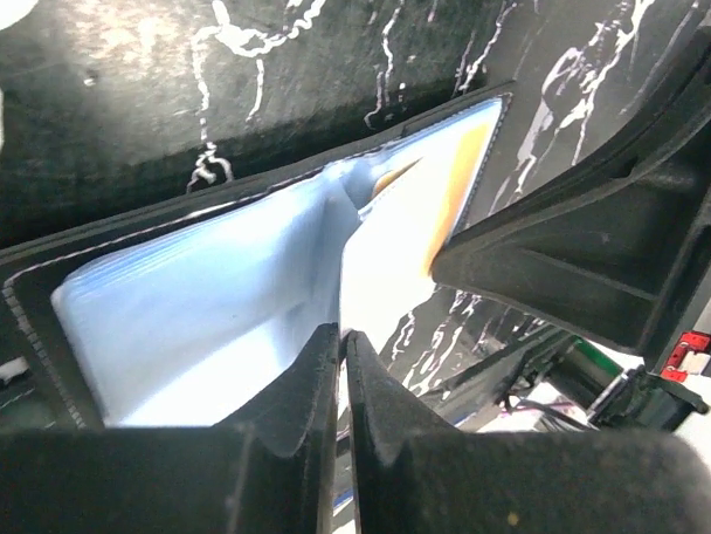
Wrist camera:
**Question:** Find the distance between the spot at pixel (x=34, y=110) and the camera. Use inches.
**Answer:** 3.3 inches

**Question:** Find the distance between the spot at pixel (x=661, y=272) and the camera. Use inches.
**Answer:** 6.5 inches

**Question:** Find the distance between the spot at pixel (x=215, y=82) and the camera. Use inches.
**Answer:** 4.1 inches

